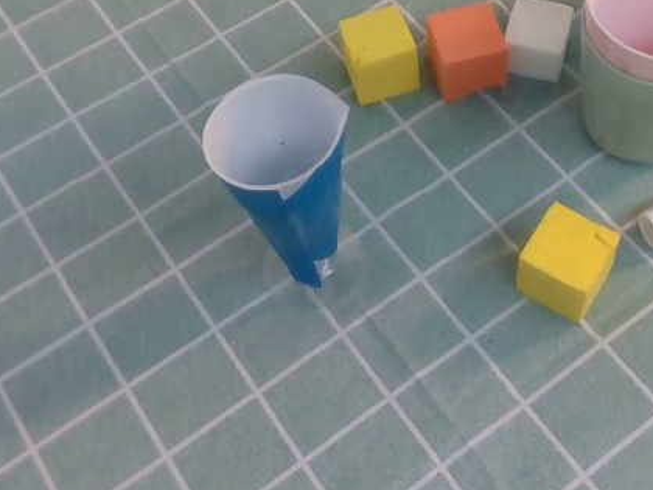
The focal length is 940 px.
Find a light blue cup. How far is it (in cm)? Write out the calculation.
Pixel: (272, 140)
Opposite edges: (215, 174), (341, 184)
Apparent size = √((341 − 215)² + (184 − 174)²) = 126 px
Physical size ≈ 5.2 cm
Distance from the camera = focal length × physical size / apparent size = 940 × 5.2 / 126 = 38.8 cm
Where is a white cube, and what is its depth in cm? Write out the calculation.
Pixel: (538, 31)
Opposite edges: (529, 77), (544, 0)
Apparent size = √((544 − 529)² + (77 − 0)²) = 78 px
Physical size ≈ 4.2 cm
Distance from the camera = focal length × physical size / apparent size = 940 × 4.2 / 78 = 50.6 cm
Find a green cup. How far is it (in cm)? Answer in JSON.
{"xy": [638, 119], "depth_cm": 44.8}
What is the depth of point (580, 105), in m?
0.519
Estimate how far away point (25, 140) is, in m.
0.522
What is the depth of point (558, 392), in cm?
43.4
